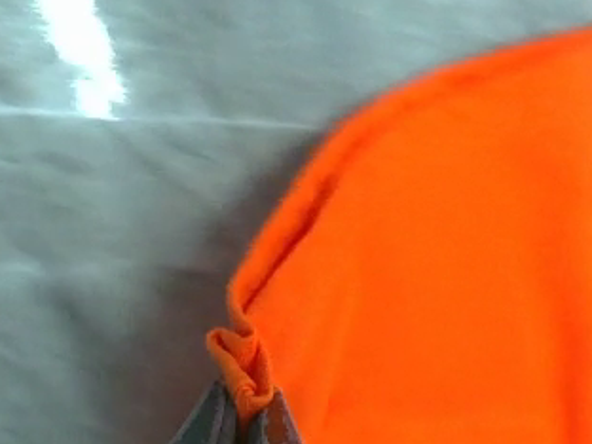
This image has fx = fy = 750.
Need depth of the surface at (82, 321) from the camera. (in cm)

Approximately 18.3 cm.

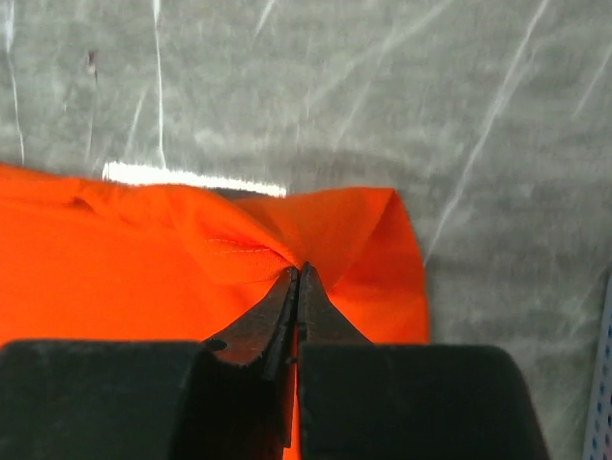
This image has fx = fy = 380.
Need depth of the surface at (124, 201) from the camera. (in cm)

Approximately 23.6 cm.

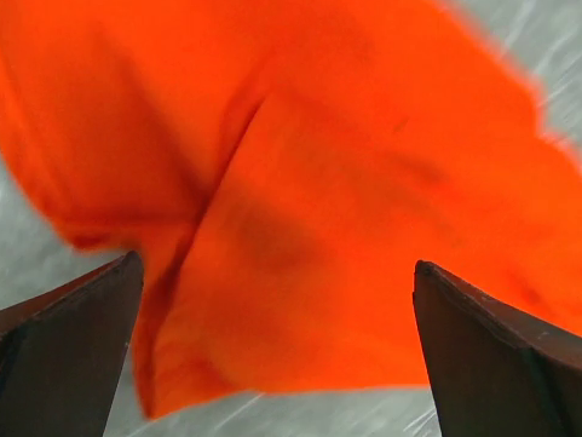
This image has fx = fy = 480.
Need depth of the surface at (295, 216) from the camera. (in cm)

Approximately 24.5 cm.

